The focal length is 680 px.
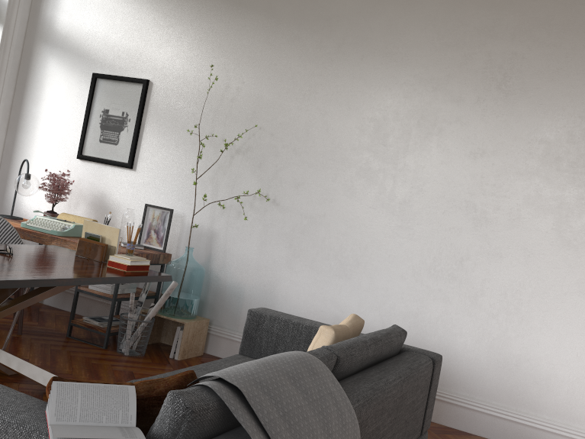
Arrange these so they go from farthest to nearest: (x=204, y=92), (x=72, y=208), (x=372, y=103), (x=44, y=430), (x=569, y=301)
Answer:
(x=72, y=208) > (x=204, y=92) > (x=372, y=103) > (x=569, y=301) > (x=44, y=430)

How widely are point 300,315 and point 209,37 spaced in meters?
2.52

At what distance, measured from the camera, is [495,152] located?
189 inches

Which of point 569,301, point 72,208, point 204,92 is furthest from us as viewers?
point 72,208

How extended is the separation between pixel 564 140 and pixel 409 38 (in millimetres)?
1396

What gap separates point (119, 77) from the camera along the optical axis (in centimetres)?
622

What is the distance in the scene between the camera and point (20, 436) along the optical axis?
5.99ft

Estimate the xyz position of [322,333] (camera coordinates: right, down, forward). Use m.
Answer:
(0.15, 0.55, 3.31)

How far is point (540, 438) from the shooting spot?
454 cm

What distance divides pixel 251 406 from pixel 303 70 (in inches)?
153

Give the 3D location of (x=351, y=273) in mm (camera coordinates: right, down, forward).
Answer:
(459, 416, 5197)

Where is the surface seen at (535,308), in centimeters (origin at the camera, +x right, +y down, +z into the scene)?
(168, 61, 461)

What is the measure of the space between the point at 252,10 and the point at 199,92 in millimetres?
833

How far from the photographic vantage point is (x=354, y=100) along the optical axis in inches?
208

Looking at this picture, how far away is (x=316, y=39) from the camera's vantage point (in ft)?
17.9

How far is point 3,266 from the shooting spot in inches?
141

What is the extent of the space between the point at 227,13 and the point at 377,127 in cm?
173

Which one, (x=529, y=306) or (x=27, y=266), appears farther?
(x=529, y=306)

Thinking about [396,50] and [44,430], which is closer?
[44,430]

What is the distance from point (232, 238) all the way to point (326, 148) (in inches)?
43.2

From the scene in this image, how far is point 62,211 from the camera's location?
645 centimetres

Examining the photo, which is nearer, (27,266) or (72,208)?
(27,266)

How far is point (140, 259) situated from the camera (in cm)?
435
